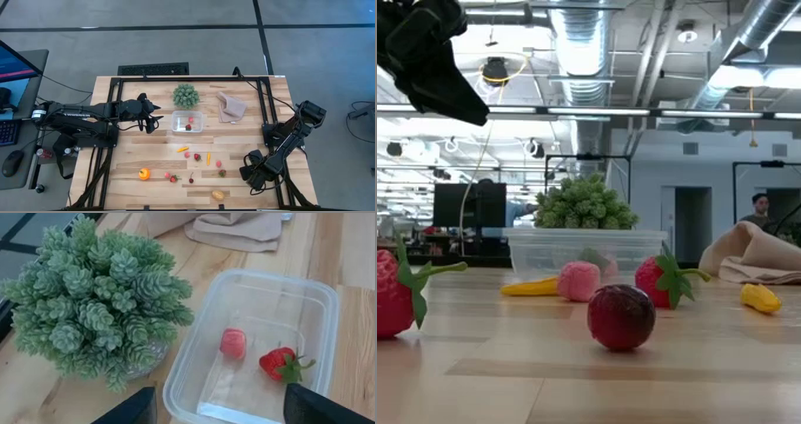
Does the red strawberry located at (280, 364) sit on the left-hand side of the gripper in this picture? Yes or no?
no
